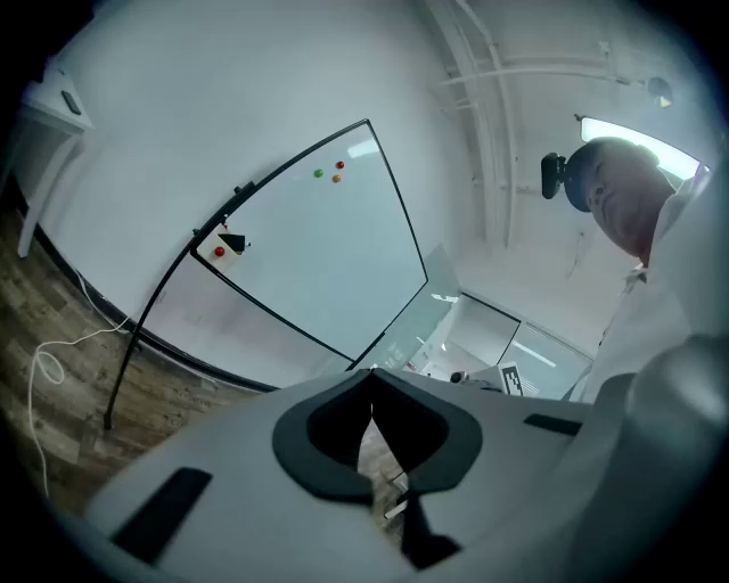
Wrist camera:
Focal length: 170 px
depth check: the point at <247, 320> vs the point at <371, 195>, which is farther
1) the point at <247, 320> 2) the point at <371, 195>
1
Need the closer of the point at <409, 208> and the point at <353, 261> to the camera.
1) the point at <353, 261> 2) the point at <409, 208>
1
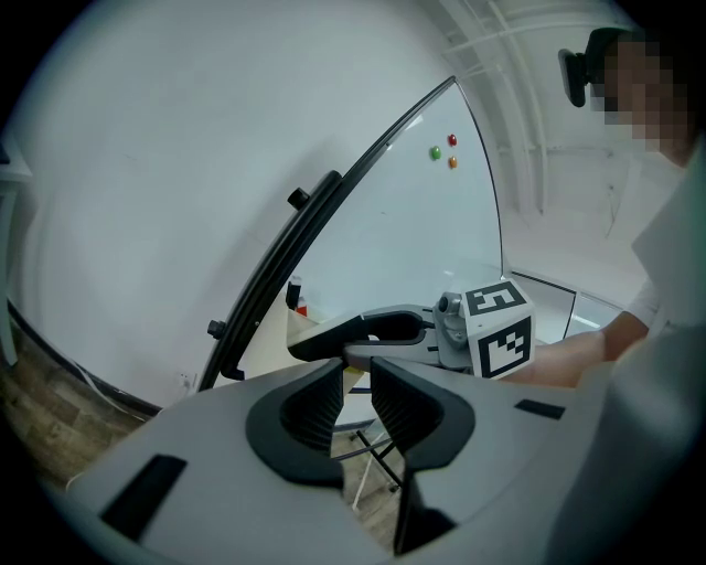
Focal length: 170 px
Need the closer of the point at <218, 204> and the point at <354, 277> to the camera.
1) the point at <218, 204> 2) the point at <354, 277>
1
